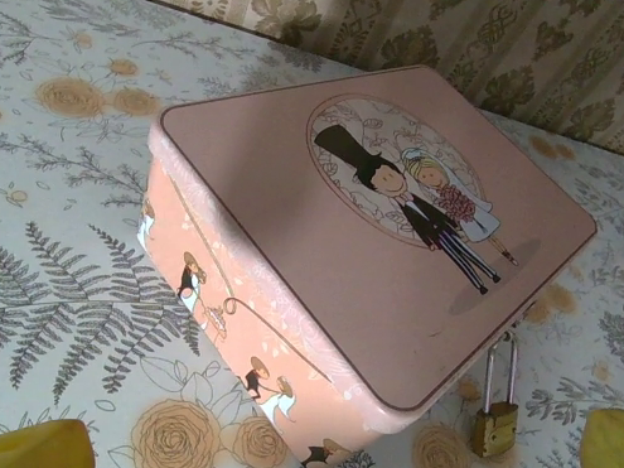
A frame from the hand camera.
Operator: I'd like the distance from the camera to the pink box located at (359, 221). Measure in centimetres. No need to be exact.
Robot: The depth is 24 centimetres.
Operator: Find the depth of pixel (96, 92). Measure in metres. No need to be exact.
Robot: It's roughly 0.35 metres from the lens.
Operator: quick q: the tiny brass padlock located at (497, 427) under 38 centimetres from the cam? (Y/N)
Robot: Y
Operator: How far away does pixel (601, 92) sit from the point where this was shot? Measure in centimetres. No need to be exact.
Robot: 61 centimetres from the camera.
